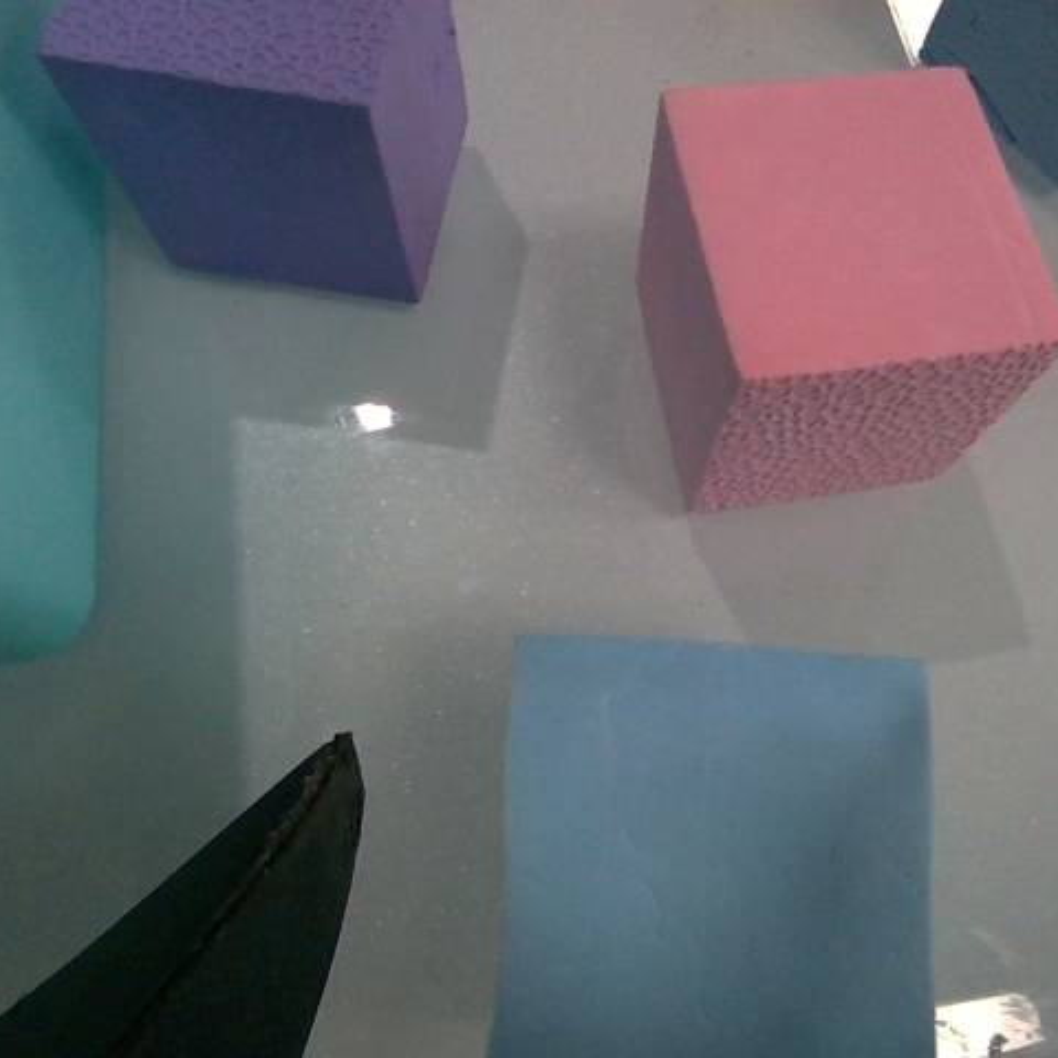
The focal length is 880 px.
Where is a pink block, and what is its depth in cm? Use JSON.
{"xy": [849, 265], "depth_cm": 14.4}
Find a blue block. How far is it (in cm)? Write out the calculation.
Location: (715, 849)
Edges: (505, 846), (931, 846)
Apparent span = 931 - 505 = 426 px
Physical span ≈ 5.4 cm
Distance = focal length * physical span / apparent span = 880 * 5.4 / 426 = 11.2 cm
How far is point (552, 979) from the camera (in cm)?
10.5
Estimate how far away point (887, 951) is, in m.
0.108
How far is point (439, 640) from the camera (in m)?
0.183
